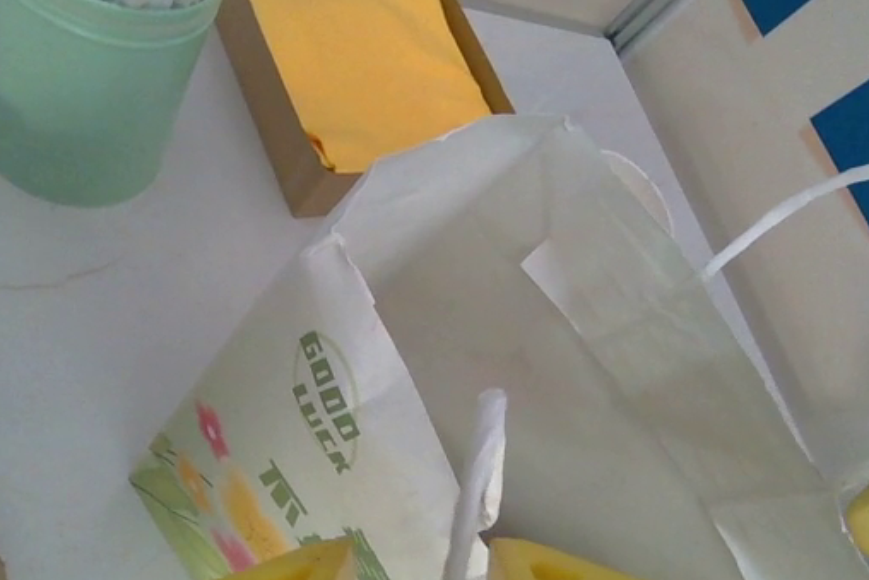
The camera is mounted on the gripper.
quick depth q: does the box at (312, 189) need to go farther from the cam or closer to the cam to get to the white bag handle at (798, 201)?

closer

To reach the box at (312, 189), which way would the white bag handle at (798, 201) need to slide across the image, right or left?

left

